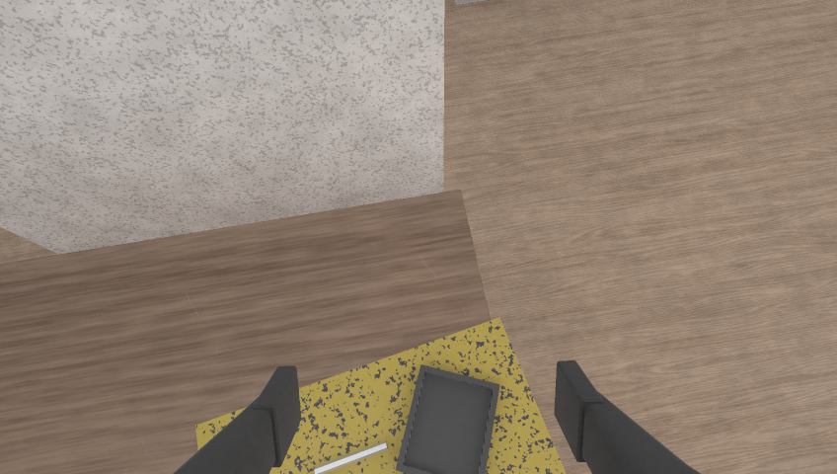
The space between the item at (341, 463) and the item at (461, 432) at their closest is 1.3 cm.
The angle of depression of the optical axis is 66 deg.
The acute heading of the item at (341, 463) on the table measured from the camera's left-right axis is 19 deg.
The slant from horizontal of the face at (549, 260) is 0 deg.
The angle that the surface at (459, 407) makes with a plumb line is 90 deg.
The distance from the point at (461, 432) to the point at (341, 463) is 12.5 cm.
